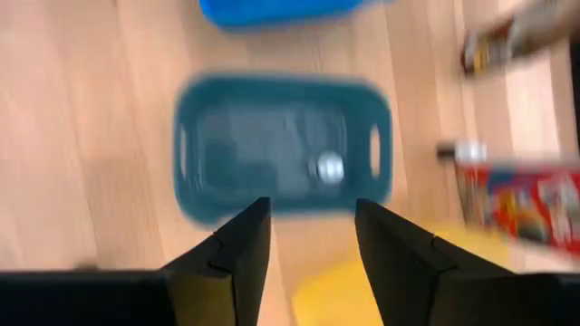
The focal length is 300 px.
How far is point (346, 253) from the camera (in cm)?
28.2
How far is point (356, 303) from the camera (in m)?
0.284
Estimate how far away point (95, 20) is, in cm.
22.5
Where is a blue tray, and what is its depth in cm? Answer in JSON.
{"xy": [260, 123], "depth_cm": 25.6}
